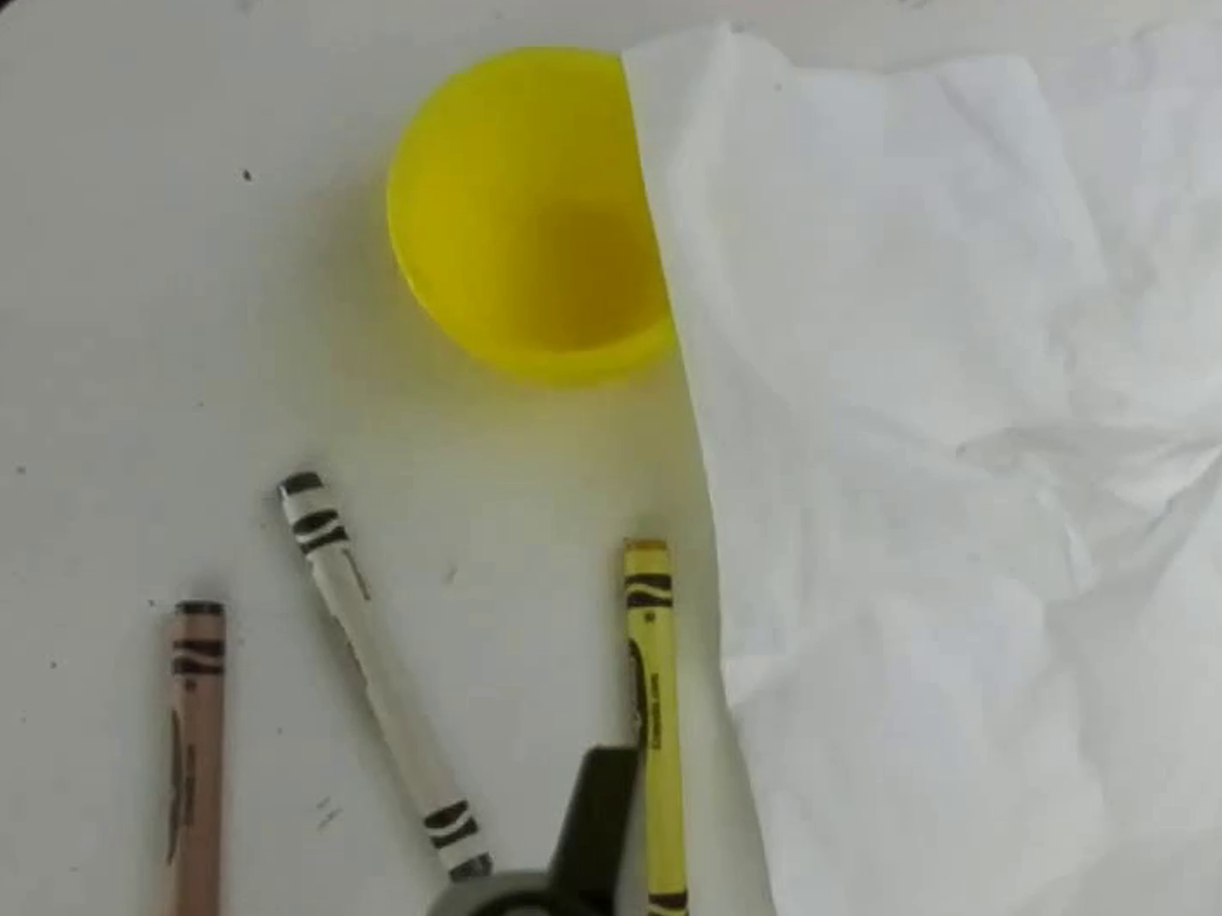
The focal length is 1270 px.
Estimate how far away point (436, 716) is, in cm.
24.3
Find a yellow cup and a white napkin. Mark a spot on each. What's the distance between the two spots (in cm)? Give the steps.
Yellow cup: pixel (517, 218), depth ≈ 24.7 cm
White napkin: pixel (1164, 529), depth ≈ 26.0 cm
Gap across the image ≈ 14.3 cm
Depth gap = 26.0 − 24.7 = 1.3 cm
Straight-line distance = √(gap across the image² + depth gap²) = √(14.3² + 1.3²) = 14.4 cm
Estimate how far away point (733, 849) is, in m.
0.24
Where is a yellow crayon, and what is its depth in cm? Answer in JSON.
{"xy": [649, 581], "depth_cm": 24.3}
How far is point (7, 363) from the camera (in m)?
0.24
